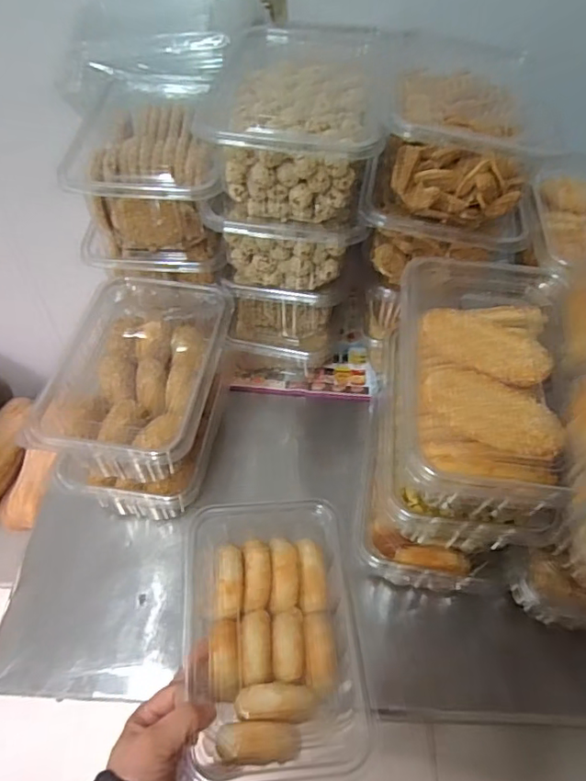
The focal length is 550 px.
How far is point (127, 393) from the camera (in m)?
0.499
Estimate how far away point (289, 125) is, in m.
0.490
